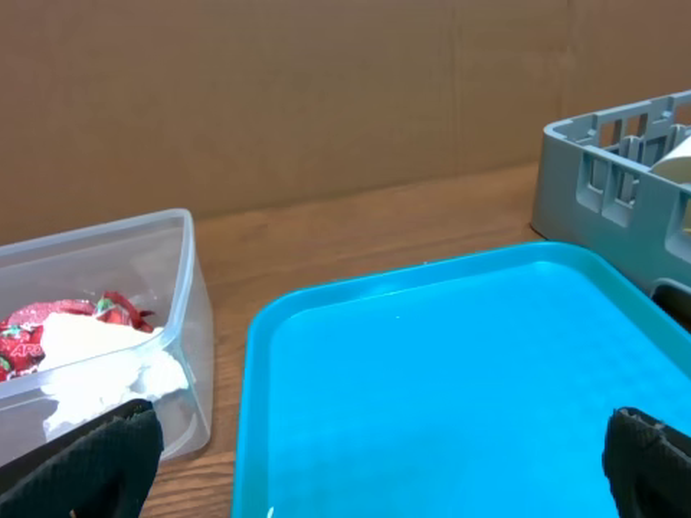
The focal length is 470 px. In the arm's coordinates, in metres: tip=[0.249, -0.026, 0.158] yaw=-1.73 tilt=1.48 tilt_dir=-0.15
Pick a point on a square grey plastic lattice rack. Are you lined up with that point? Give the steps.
Square grey plastic lattice rack: pixel (608, 207)
Going straight down, the gripper lands: below the image
Gap right in the image ≈ 0.176 m
Gap up in the image ≈ 0.287 m
Image right, in the arm's axes = (cos(yaw), sin(yaw)) = (cos(-1.73), sin(-1.73)) = (-0.159, -0.987)
Image up, in the arm's axes = (-sin(yaw), cos(yaw)) = (0.987, -0.159)
Move = gap right × image right + gap up × image up = 0.176 × (-0.159, -0.987) + 0.287 × (0.987, -0.159) = (0.255, -0.219) m
New position = tip + move = (0.249, -0.026) + (0.255, -0.219) = (0.504, -0.245) m
Distance to move = √(0.255² + (-0.219)²) = 0.336 m
Lined up (within 0.02 m)? 0.336 ≥ 0.02, so no
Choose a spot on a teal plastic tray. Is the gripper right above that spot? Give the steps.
Teal plastic tray: pixel (442, 373)
Going straight down, the gripper lands: below the image
Gap right in the image ≈ 0.025 m
Gap up in the image ≈ 0.176 m
Image right, in the arm's axes = (cos(yaw), sin(yaw)) = (cos(-1.73), sin(-1.73)) = (-0.159, -0.987)
Image up, in the arm's axes = (-sin(yaw), cos(yaw)) = (0.987, -0.159)
Move = gap right × image right + gap up × image up = 0.025 × (-0.159, -0.987) + 0.176 × (0.987, -0.159) = (0.170, -0.053) m
New position = tip + move = (0.249, -0.026) + (0.170, -0.053) = (0.419, -0.079) m
Distance to move = √(0.170² + (-0.053)²) = 0.178 m
Lined up (within 0.02 m)? 0.178 ≥ 0.02, so no
